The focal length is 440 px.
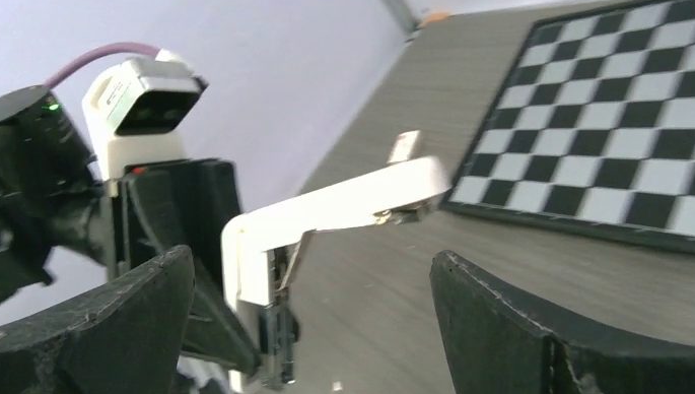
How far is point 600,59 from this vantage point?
1.698 feet

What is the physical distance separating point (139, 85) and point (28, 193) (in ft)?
0.382

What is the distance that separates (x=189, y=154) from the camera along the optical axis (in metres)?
0.724

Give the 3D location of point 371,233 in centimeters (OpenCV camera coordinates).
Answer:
(3.3, 5.0, 60.9)

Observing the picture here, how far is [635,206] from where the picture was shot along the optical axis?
1.299ft

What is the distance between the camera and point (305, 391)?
516 mm

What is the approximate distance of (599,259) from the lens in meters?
0.408

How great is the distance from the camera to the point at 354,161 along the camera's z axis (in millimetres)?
732

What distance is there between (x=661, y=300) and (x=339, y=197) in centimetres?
31.5

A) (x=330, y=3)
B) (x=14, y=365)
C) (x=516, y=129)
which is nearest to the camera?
(x=14, y=365)

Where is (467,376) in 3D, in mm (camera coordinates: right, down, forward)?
(31, 47, 116)

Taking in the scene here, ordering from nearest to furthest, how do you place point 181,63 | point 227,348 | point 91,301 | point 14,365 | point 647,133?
point 14,365, point 91,301, point 227,348, point 181,63, point 647,133

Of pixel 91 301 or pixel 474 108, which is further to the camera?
pixel 474 108

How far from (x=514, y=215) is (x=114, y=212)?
0.380 m

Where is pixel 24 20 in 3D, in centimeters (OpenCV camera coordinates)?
(-42.7, -23.3, 55.3)

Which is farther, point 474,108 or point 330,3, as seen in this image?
point 330,3

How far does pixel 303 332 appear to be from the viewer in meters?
0.575

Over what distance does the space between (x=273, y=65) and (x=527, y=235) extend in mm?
514

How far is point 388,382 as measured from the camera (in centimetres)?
46.0

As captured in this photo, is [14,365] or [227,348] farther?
[227,348]

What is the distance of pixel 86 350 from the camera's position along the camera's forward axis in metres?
0.078

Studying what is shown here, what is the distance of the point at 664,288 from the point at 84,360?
0.420 m

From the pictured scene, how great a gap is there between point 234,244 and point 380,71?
0.697 meters
